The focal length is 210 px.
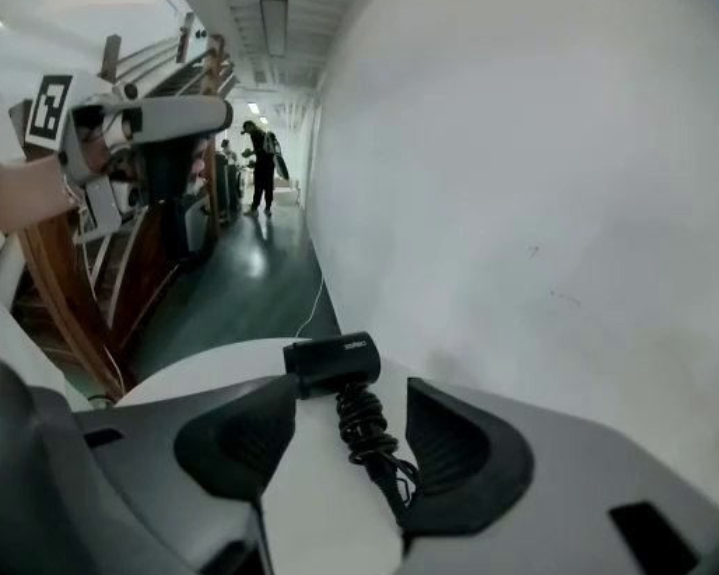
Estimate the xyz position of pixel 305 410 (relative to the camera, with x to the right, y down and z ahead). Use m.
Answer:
(-0.070, 0.163, 0.253)

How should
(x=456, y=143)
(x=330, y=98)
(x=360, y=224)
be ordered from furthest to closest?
(x=330, y=98), (x=360, y=224), (x=456, y=143)

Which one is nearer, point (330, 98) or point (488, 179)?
point (488, 179)

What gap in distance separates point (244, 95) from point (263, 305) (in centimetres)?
662.8

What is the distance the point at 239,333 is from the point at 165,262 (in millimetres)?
1093

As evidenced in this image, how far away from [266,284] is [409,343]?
1.759 meters

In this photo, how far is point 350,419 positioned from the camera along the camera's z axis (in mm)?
216

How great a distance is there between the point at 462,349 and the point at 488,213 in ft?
0.945

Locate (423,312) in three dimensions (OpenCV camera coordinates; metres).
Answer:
(0.177, 0.071, 0.573)

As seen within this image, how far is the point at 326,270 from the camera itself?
6.822 ft

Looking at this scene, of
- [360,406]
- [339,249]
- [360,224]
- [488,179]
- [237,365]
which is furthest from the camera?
[339,249]

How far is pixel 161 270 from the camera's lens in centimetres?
147.6

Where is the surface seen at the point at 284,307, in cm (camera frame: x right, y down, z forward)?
(-65.2, 17.3, 178.0)

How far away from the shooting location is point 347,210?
1.304 meters

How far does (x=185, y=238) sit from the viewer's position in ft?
5.722

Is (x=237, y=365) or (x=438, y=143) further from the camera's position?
(x=438, y=143)

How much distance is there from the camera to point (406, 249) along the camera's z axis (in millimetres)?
643

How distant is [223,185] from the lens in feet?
10.899

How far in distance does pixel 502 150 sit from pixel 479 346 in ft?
1.227

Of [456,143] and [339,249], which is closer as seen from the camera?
[456,143]

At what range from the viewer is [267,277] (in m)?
2.128

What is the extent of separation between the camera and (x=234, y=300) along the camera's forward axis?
1.726 m

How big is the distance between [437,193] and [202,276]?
7.747 ft
